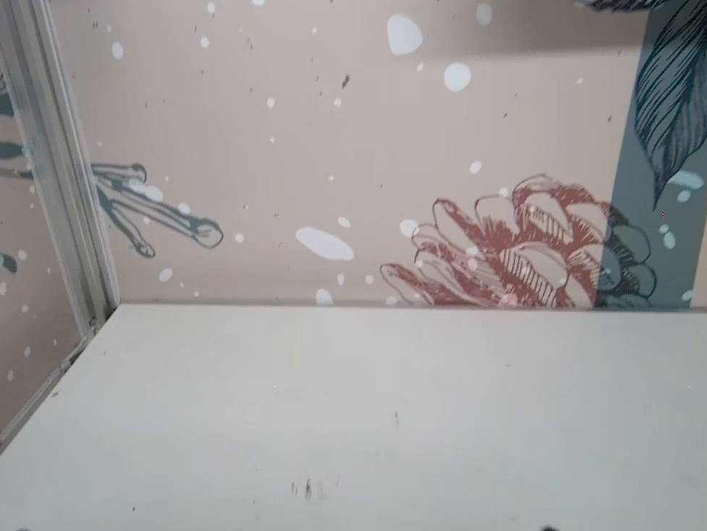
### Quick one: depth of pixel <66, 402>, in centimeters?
Looks like 37.7 cm.

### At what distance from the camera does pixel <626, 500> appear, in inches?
12.7 in.

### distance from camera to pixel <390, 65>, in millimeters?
Maybe 464 mm.

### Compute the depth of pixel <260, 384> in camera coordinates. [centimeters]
Around 40.5 cm.

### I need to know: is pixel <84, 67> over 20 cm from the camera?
yes

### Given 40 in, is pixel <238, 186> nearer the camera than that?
yes

